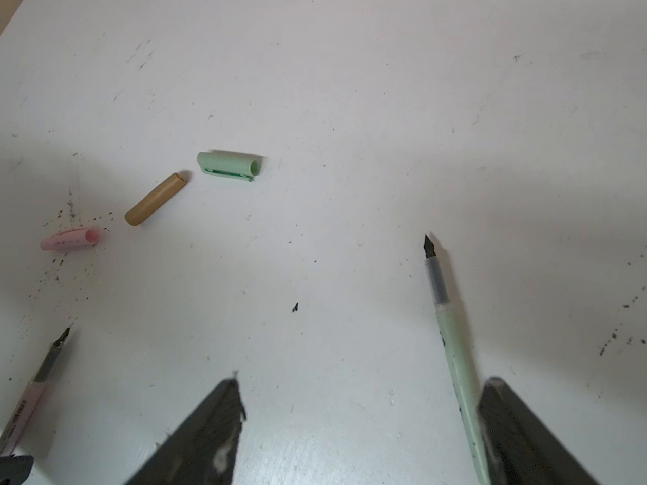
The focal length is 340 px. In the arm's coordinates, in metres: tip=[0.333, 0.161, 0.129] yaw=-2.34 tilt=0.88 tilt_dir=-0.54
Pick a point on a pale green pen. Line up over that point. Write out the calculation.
Pale green pen: pixel (454, 346)
Where the gripper would land: (412, 372)
Gap right in the image ≈ 0.026 m
Gap up in the image ≈ 0.012 m
Image right, in the arm's axes = (cos(yaw), sin(yaw)) = (cos(-2.34), sin(-2.34)) = (-0.696, -0.718)
Image up, in the arm's axes = (-sin(yaw), cos(yaw)) = (0.718, -0.696)
Move = gap right · image right + gap up · image up = 0.026 · (-0.696, -0.718) + 0.012 · (0.718, -0.696) = (-0.009, -0.027) m
New position = tip + move = (0.333, 0.161) + (-0.009, -0.027) = (0.324, 0.134) m
Distance to move = √((-0.009)² + (-0.027)²) = 0.028 m
Lined up already (within 0.02 m)? 0.028 ≥ 0.02, so no
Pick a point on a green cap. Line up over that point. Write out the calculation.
Green cap: pixel (231, 166)
Where the gripper would land: (412, 372)
Gap right in the image ≈ -0.134 m
Gap up in the image ≈ 0.141 m
Image right, in the arm's axes = (cos(yaw), sin(yaw)) = (cos(-2.34), sin(-2.34)) = (-0.696, -0.718)
Image up, in the arm's axes = (-sin(yaw), cos(yaw)) = (0.718, -0.696)
Move = gap right · image right + gap up · image up = -0.134 · (-0.696, -0.718) + 0.141 · (0.718, -0.696) = (0.195, -0.002) m
New position = tip + move = (0.333, 0.161) + (0.195, -0.002) = (0.528, 0.159) m
Distance to move = √(0.195² + (-0.002)²) = 0.195 m
Lined up already (within 0.02 m)? 0.195 ≥ 0.02, so no
